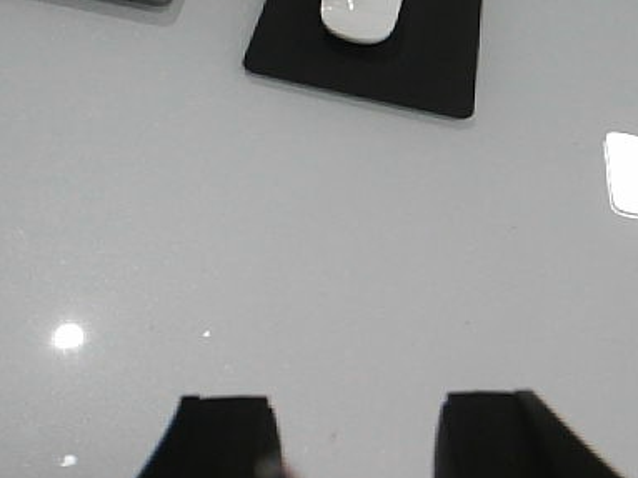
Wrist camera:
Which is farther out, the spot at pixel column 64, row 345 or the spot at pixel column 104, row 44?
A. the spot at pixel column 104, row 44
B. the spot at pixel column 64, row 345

A

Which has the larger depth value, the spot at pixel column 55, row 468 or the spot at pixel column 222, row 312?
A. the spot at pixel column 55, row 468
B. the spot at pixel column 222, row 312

B

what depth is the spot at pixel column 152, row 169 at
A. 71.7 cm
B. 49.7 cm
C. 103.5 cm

B

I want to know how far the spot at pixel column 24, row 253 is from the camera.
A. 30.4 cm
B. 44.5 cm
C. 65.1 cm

B

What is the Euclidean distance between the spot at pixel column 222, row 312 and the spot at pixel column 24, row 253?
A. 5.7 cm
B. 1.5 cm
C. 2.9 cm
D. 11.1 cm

D

